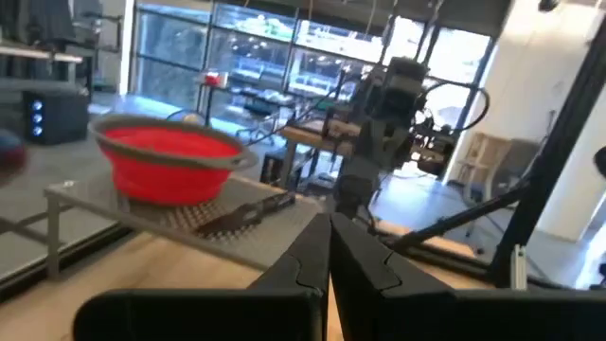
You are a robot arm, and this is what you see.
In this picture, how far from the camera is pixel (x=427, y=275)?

6.4 centimeters.

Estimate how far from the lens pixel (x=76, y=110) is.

293.0 centimeters.

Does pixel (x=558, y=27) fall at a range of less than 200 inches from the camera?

Yep.

